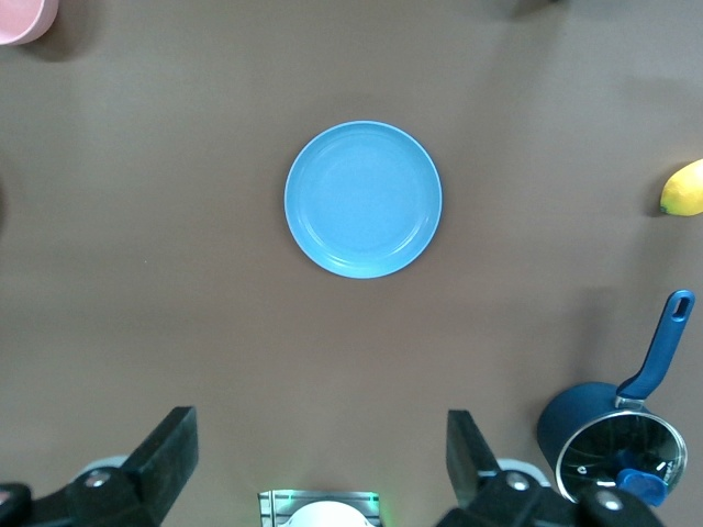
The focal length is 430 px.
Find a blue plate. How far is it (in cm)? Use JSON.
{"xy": [363, 186], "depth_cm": 54.9}
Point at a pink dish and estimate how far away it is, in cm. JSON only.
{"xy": [25, 19], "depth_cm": 49.6}
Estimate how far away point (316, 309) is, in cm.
60.1
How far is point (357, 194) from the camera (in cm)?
55.1
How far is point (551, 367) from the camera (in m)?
0.620
